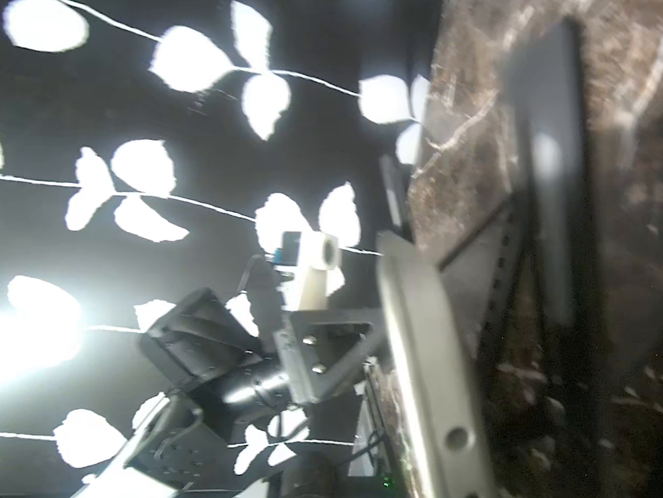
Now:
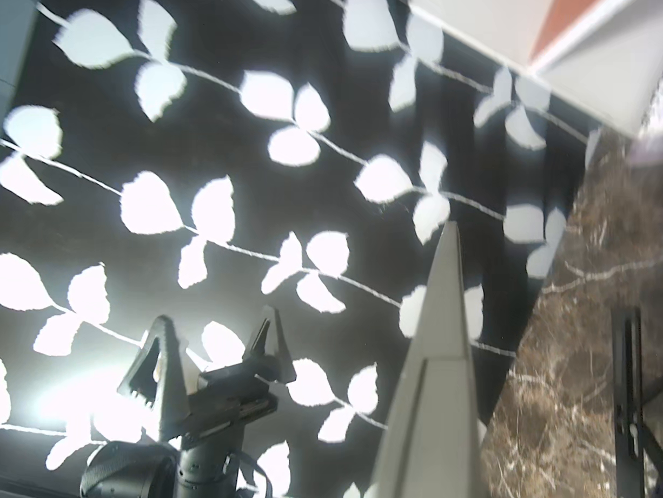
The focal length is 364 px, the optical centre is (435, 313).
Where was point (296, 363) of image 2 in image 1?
[141, 308]
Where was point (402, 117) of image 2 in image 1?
out of view
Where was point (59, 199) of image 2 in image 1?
out of view
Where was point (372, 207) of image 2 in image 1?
[185, 100]
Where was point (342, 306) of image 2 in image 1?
[183, 232]
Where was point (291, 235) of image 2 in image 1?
[85, 151]
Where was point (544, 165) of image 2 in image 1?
[397, 18]
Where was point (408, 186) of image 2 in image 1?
[227, 66]
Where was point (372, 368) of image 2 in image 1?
[242, 297]
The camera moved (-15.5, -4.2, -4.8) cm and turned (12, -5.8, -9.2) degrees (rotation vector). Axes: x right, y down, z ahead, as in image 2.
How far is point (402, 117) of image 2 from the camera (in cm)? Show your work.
In image 1: out of view, so can't triangulate
Estimated depth ~ 67.2 cm
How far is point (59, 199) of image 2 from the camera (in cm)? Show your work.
In image 1: out of view, so can't triangulate
Estimated depth ~ 59.2 cm
